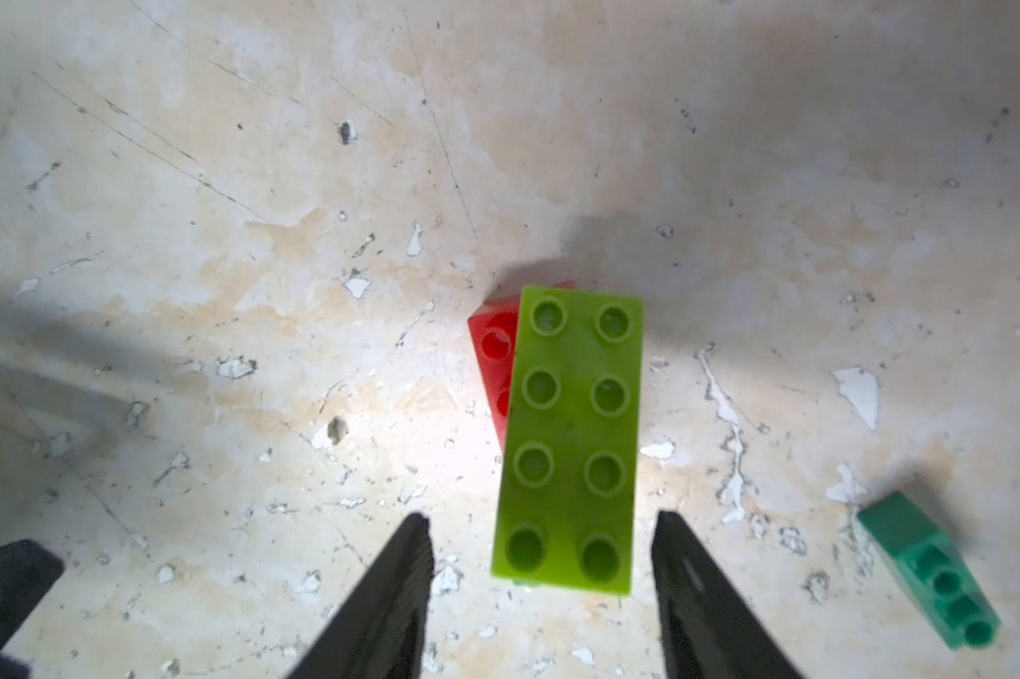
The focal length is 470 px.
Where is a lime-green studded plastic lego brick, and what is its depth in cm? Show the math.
Position in the image: (570, 458)
Edges: (507, 433), (636, 446)
Apparent size = sqrt((636 - 507)**2 + (446 - 433)**2) = 130 px
True size ~ 2.9 cm
Distance from the camera = focal length * true size / apparent size = 470 * 2.9 / 130 = 10.5 cm
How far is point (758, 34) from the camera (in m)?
0.14
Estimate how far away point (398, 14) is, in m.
0.14
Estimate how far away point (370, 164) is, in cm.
15.0
